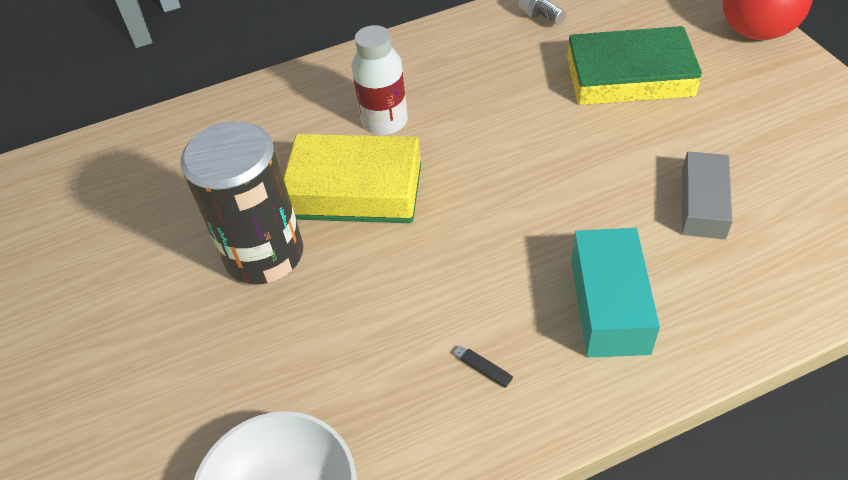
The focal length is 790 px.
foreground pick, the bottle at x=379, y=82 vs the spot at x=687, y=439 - the bottle at x=379, y=82
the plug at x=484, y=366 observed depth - 22 inches
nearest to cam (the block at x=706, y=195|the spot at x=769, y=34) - the block at x=706, y=195
